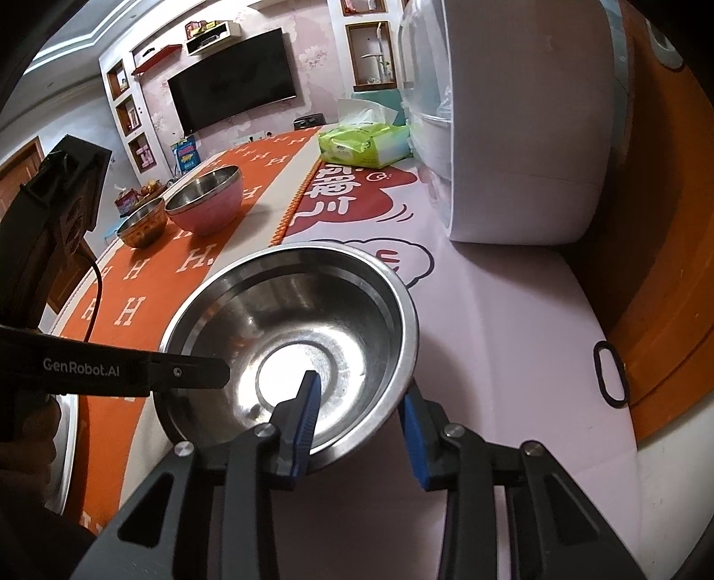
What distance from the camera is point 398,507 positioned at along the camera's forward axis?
11.0 centimetres

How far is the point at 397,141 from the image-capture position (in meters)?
0.38

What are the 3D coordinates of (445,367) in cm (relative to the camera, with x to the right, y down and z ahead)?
(5.4, 3.7, 16.0)

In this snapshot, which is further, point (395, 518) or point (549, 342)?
point (549, 342)

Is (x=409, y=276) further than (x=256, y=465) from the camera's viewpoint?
Yes

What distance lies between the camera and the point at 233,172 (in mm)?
326

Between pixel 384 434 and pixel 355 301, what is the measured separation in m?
0.08

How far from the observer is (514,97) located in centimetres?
11.3

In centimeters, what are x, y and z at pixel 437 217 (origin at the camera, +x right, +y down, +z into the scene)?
(8.5, -9.6, 27.2)

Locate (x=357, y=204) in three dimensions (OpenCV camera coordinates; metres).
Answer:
(-0.001, -0.125, 0.314)

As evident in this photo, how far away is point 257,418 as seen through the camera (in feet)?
0.49

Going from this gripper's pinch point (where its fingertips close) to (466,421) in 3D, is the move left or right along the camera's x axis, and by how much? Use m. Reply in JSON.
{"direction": "right", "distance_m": 0.059}

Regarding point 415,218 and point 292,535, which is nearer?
point 292,535

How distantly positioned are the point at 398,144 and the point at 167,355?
431 millimetres

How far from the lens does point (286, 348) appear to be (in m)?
0.18

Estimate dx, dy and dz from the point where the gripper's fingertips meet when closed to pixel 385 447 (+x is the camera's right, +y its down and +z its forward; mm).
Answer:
(13, 39, 4)

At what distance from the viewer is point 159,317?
23.1cm

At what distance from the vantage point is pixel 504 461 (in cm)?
6.6

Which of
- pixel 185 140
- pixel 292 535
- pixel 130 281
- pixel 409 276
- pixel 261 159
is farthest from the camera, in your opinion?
pixel 185 140

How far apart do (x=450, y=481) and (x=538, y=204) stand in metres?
0.20

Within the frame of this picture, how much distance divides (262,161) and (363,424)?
2.062 feet

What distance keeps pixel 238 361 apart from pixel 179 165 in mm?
2652

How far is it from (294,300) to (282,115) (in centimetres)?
218.4

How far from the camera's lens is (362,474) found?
125 mm

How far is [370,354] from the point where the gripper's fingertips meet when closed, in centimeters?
3.2

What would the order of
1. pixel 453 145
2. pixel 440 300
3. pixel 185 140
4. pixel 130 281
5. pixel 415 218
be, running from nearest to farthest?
pixel 453 145 → pixel 440 300 → pixel 415 218 → pixel 130 281 → pixel 185 140

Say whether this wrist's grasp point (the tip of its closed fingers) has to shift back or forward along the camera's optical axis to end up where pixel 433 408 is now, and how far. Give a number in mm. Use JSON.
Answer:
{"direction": "back", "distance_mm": 37}
